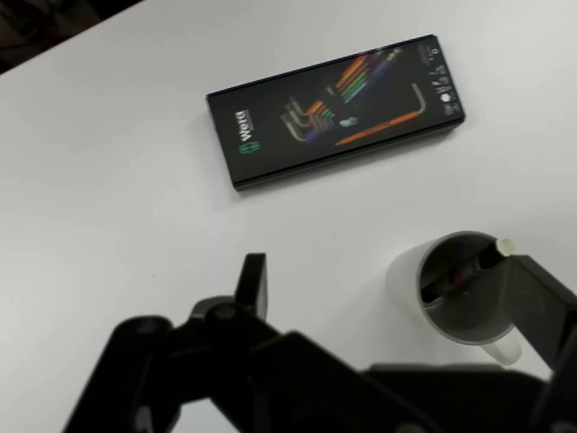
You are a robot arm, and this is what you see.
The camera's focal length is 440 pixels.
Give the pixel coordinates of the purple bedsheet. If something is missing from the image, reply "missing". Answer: missing
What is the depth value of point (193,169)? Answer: 18.2 inches
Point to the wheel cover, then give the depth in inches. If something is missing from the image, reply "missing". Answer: missing
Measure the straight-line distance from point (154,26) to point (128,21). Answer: 1.1 inches
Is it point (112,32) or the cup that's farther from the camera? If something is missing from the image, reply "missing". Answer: point (112,32)
